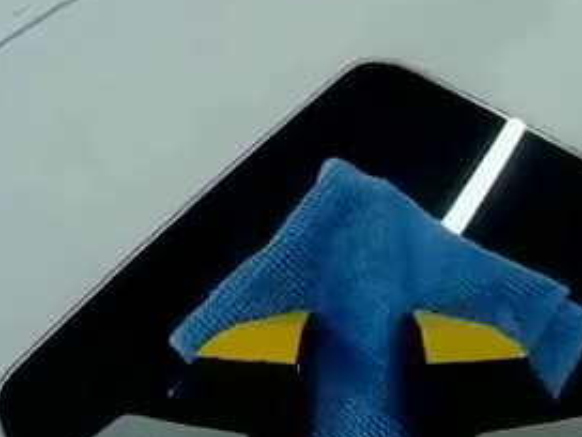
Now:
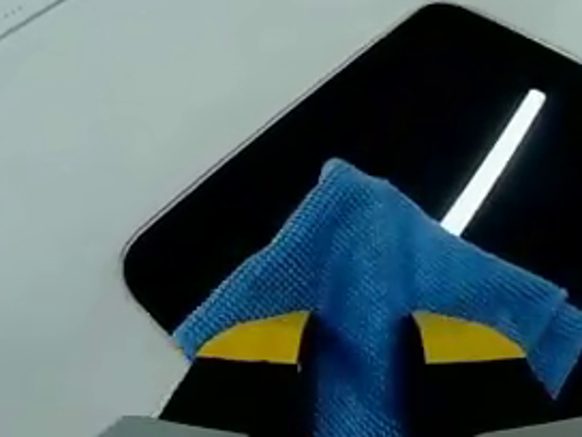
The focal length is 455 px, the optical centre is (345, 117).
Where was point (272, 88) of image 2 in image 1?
[157, 190]
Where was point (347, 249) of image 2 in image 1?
moved
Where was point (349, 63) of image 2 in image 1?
[244, 158]
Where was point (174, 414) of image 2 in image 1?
on the gripper
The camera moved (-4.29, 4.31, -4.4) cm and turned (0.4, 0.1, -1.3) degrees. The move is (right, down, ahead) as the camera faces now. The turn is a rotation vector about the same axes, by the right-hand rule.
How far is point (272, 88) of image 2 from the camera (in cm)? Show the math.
Match in image 1: (157, 190)
Lens distortion: too large to triangulate
Depth ≈ 21.8 cm
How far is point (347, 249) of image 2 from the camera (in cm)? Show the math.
Match in image 1: it moved, so can't triangulate
Depth ≈ 13.3 cm
